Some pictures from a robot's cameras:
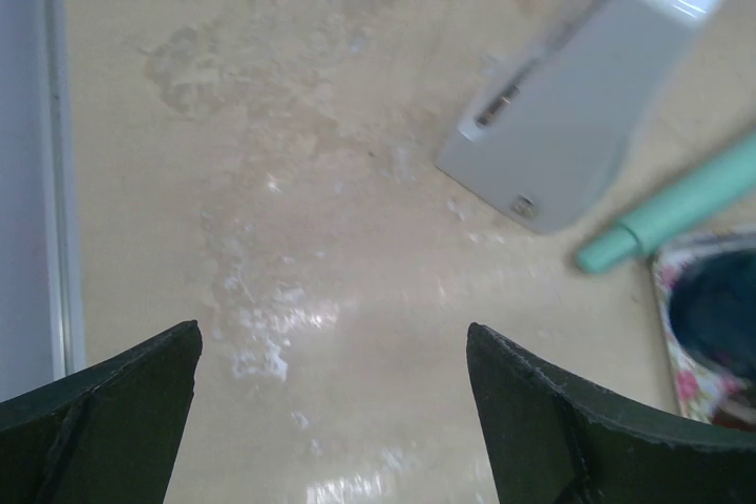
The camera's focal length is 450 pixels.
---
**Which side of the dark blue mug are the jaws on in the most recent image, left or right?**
left

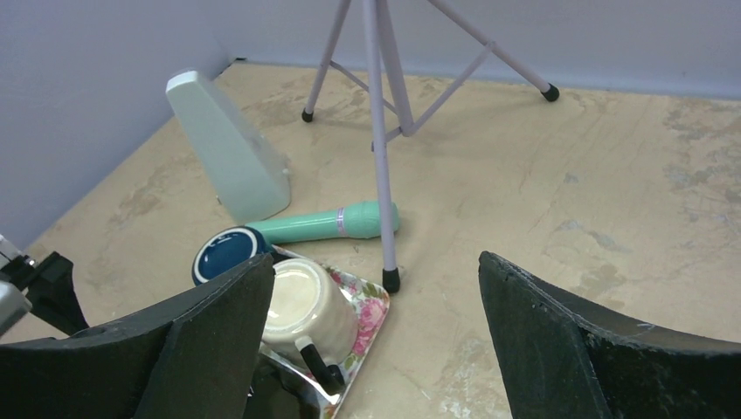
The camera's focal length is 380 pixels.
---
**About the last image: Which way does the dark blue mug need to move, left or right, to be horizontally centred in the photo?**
right

